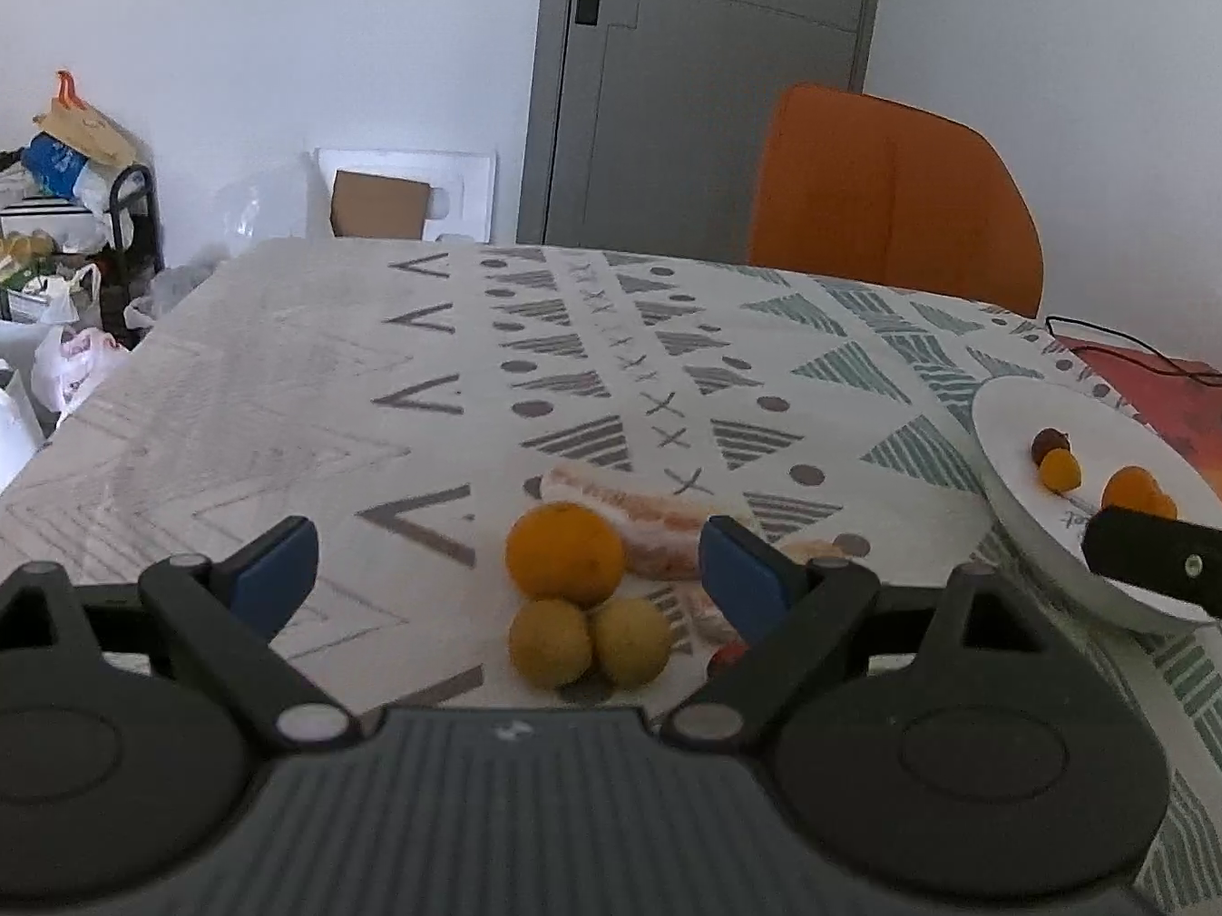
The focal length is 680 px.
Trimming one side off the image so that the part of the white plate at (1010, 412) is cut out, which side goes, the left or right?
Answer:
Right.
Pushed sideways the long way to the frame's border, which border does the white plate at (1010, 412) hit, left or right?
Answer:
Left.
